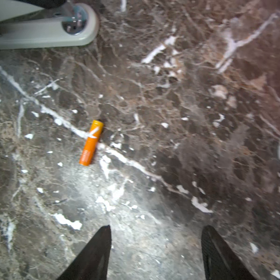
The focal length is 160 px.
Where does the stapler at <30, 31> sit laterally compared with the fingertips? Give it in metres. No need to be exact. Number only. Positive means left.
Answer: +0.13
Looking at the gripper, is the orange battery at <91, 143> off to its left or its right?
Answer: left
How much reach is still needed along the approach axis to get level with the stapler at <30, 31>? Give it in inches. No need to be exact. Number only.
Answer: 5
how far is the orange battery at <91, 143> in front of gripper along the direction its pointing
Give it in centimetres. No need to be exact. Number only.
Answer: 8
